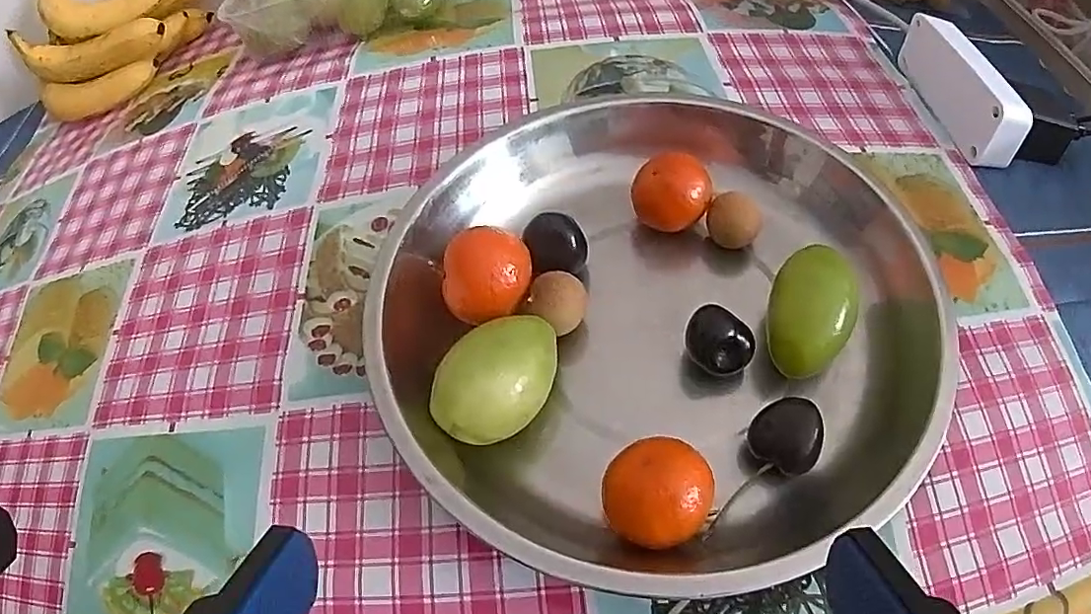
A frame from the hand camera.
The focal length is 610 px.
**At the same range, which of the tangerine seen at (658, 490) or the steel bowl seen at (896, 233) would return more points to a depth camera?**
the steel bowl

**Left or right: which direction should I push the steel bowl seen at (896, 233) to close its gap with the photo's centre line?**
left

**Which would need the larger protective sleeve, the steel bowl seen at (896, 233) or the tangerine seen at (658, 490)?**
the steel bowl

